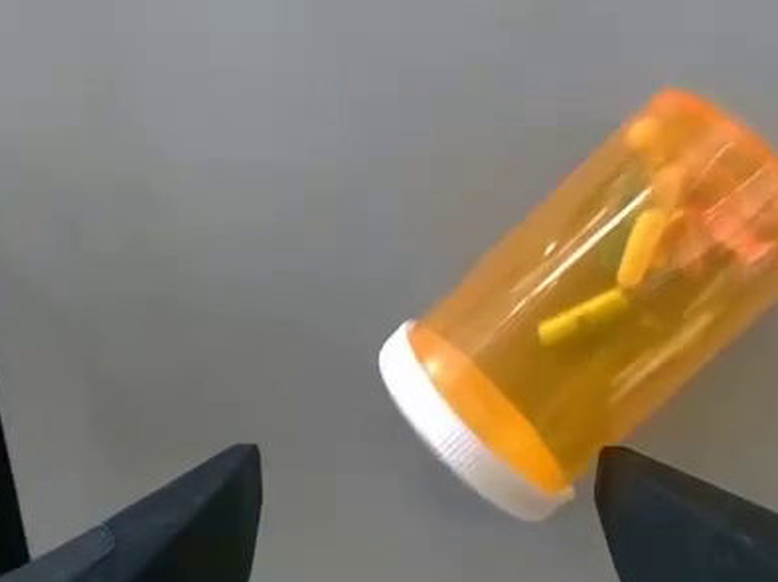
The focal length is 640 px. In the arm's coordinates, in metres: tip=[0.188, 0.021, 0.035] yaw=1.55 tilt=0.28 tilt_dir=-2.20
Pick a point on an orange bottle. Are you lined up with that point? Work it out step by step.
Orange bottle: pixel (617, 296)
Where the gripper would land: (458, 407)
Error right in the image ≈ 0.029 m
Error up in the image ≈ 0.030 m
Image right, in the arm's axes = (cos(yaw), sin(yaw)) = (cos(1.55), sin(1.55)) = (0.021, 1.000)
Image up, in the arm's axes = (-sin(yaw), cos(yaw)) = (-1.000, 0.021)
Move = error right × image right + error up × image up = 0.029 × (0.021, 1.000) + 0.030 × (-1.000, 0.021) = (-0.029, 0.030) m
Target = tip + move = (0.188, 0.021) + (-0.029, 0.030) = (0.159, 0.051) m
Distance to move = √((-0.029)² + 0.030²) = 0.042 m
Lined up (within 0.02 m)? 0.042 ≥ 0.02, so no
